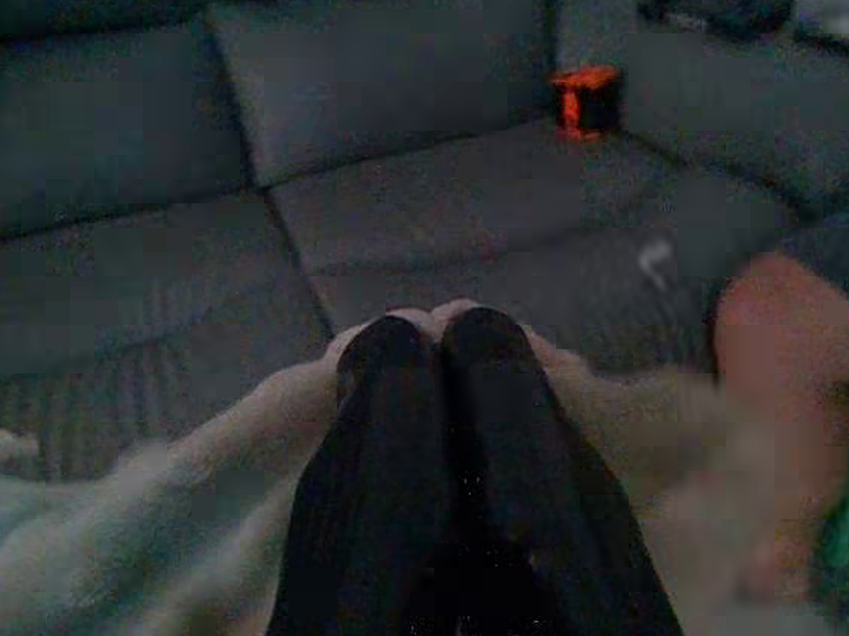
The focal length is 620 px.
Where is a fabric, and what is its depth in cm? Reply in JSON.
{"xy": [350, 72], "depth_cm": 90.9}
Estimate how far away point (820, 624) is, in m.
0.810
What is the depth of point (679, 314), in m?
0.656
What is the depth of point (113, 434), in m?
0.522
